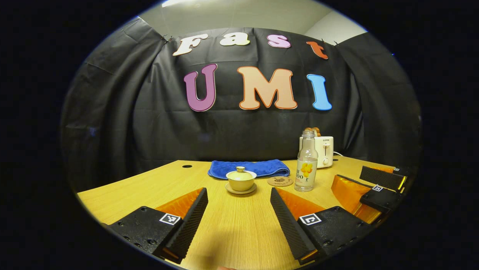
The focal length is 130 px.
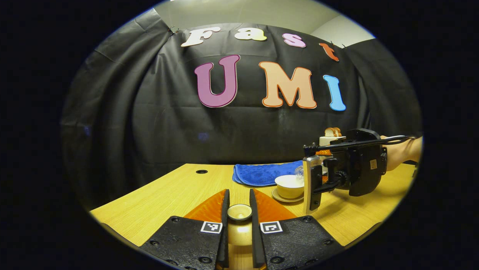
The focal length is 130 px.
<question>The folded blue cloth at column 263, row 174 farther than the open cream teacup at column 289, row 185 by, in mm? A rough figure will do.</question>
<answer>157</answer>
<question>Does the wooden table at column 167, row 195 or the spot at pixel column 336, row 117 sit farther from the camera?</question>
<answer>spot at pixel column 336, row 117</answer>
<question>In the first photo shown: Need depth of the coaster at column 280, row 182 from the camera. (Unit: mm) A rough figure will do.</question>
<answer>367</answer>
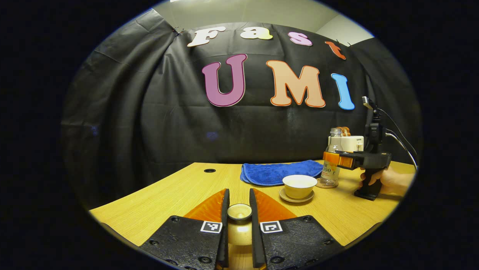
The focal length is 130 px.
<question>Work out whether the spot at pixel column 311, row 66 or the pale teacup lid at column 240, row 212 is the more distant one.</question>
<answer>spot at pixel column 311, row 66</answer>
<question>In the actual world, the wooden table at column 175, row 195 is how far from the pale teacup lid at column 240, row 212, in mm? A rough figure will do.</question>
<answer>254</answer>
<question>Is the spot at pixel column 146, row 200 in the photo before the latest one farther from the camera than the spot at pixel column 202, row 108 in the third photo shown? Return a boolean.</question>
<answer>false</answer>
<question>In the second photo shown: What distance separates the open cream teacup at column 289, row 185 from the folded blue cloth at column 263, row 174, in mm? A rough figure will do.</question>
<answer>162</answer>
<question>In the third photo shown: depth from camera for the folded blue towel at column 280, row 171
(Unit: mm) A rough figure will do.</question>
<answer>393</answer>
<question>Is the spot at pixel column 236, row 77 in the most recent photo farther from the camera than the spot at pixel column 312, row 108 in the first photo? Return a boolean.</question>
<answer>false</answer>
